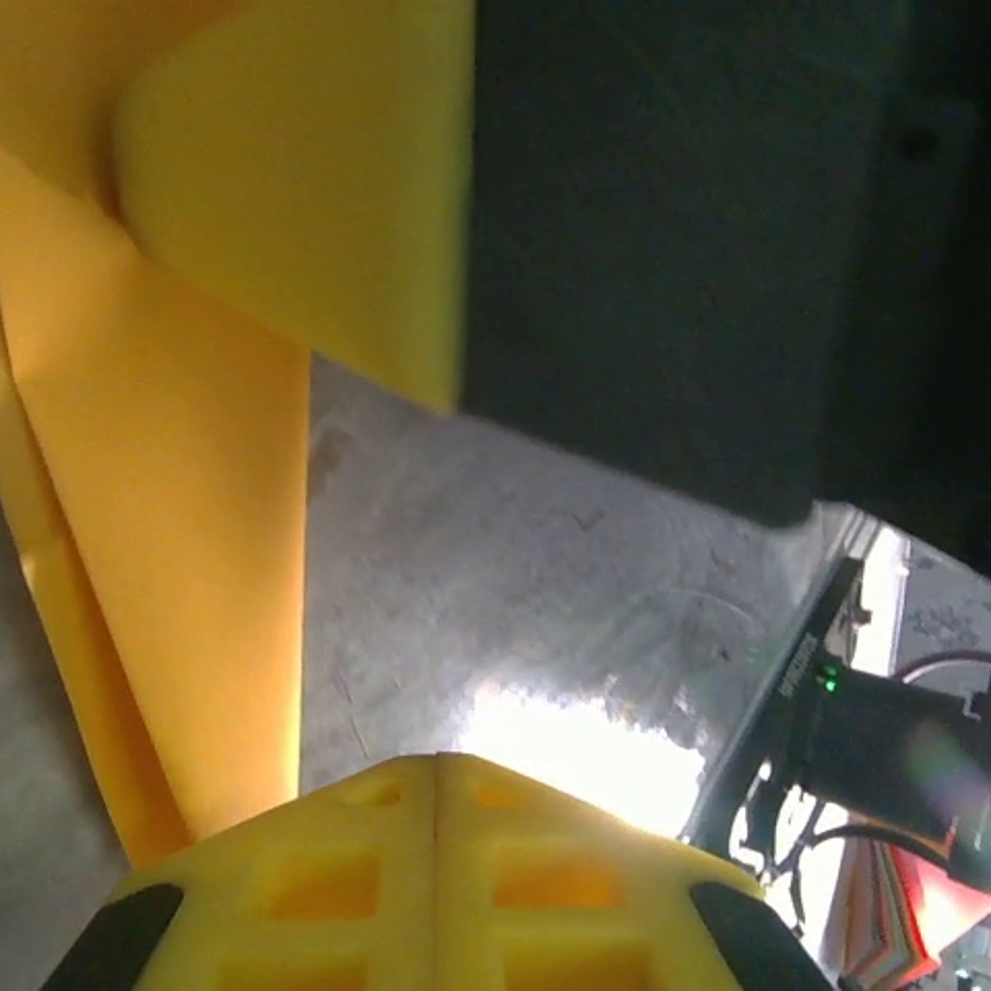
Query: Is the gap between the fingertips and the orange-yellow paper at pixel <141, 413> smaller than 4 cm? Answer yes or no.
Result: no
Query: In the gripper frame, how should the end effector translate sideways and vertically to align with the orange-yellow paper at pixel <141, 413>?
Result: 3.1 cm to the left; 4.3 cm up
